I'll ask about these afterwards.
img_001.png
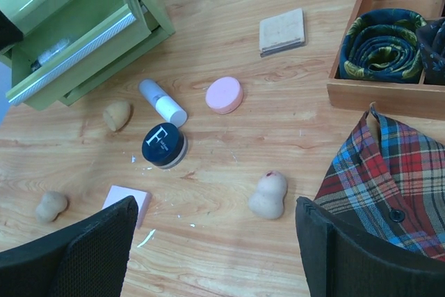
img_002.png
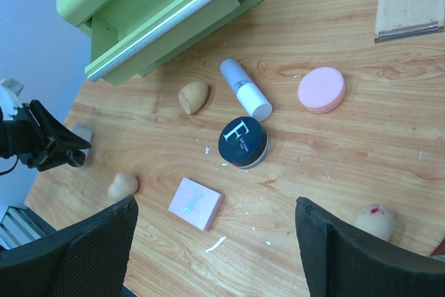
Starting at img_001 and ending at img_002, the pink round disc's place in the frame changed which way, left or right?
Right
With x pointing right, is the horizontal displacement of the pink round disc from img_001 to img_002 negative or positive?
Positive
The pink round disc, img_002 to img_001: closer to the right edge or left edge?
Left edge
